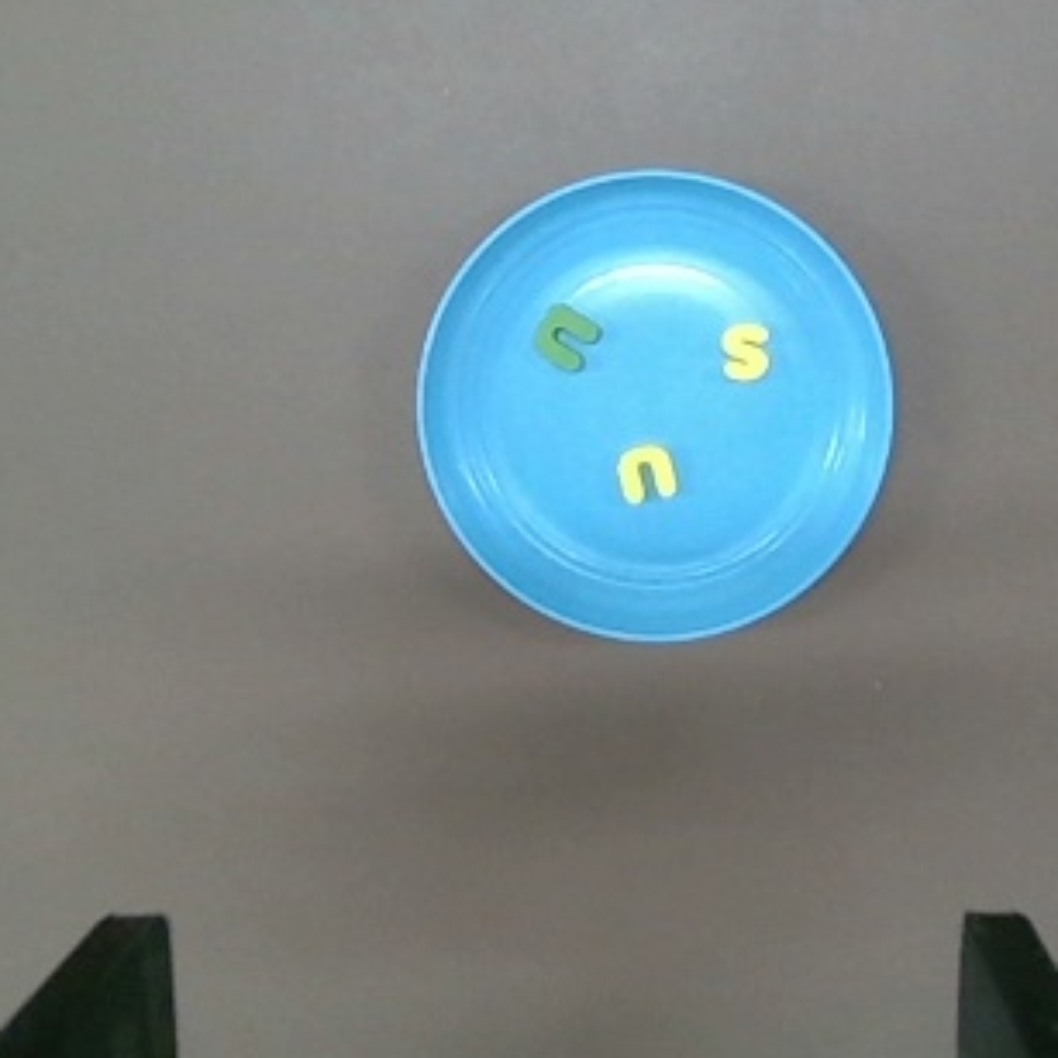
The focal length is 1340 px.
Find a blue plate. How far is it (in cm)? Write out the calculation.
Pixel: (656, 391)
Endpoints: (418, 406), (890, 406)
Size in the image = 890 - 418 = 472 px
Physical size ≈ 19.6 cm
Distance from the camera = focal length × physical size / size in the image = 1340 × 19.6 / 472 = 55.6 cm
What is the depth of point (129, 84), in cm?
56.2
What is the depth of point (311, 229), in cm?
57.0
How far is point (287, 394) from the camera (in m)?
0.580
